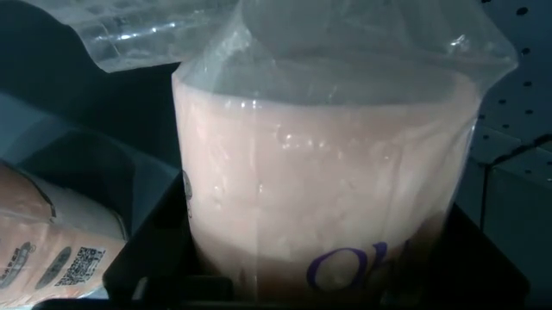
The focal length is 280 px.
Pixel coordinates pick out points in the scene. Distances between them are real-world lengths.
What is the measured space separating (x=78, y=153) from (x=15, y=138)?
0.234 feet

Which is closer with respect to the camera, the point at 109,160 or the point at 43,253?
the point at 43,253

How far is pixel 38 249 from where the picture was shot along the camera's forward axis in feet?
0.50

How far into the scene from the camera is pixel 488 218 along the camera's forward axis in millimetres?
310

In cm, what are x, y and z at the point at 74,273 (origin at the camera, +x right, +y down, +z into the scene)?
(-13.6, 8.2, 19.3)

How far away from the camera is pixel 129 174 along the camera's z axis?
0.30 meters

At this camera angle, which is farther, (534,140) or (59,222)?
(534,140)

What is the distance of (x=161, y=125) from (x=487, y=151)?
14.48 inches

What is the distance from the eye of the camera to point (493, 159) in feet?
1.06

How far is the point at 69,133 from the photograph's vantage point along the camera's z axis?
1.034 ft

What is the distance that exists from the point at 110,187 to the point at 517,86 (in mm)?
388

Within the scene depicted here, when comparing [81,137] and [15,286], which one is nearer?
[15,286]

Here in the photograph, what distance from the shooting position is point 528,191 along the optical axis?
12.68 inches

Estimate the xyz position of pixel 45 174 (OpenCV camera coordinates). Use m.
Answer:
(-0.237, 0.022, 0.293)

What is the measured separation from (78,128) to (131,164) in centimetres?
8.0

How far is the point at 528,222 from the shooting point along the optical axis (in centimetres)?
31.0

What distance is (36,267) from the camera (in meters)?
0.16
